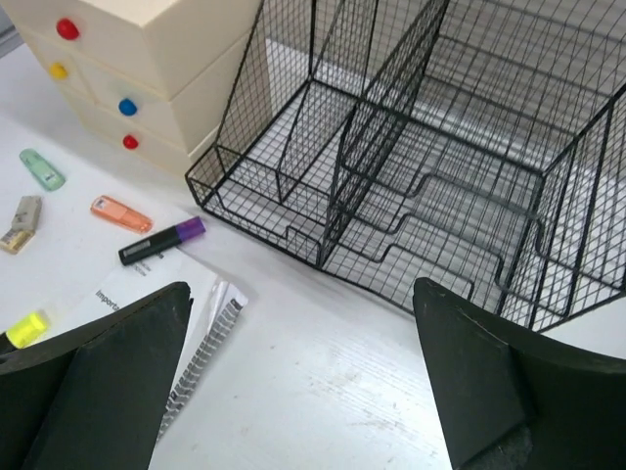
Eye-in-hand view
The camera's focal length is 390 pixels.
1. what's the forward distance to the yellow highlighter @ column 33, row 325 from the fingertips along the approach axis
4.5 inches
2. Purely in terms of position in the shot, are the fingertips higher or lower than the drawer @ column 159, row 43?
lower
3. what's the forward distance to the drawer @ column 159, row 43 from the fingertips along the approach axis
10.5 inches
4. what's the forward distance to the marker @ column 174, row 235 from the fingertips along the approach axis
8.8 inches
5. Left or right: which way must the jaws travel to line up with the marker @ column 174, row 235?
left
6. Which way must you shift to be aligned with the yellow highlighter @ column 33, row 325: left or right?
left
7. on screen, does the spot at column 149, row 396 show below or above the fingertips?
below
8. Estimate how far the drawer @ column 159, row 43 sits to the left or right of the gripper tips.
left: 5.1 inches
